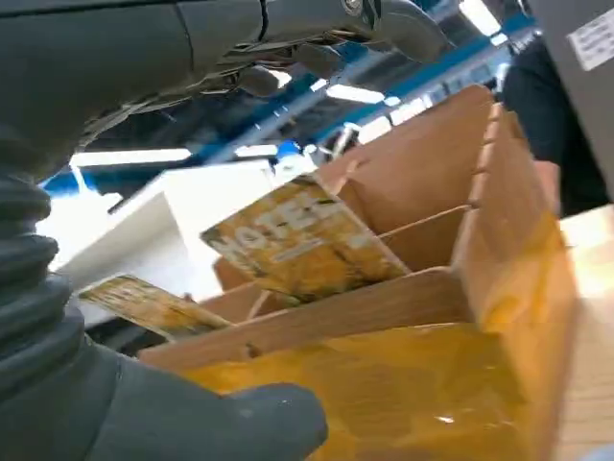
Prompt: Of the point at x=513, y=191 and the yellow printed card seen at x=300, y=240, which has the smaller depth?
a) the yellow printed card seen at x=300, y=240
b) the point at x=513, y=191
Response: a

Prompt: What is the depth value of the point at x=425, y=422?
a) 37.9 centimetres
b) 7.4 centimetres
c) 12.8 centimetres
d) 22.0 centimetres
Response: c

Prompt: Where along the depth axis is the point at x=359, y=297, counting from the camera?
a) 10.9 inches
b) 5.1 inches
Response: b

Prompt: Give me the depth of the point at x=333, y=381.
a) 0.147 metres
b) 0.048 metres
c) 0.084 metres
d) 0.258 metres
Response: a

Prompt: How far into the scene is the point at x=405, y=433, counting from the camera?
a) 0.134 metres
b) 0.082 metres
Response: a

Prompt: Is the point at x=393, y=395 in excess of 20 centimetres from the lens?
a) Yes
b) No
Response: b

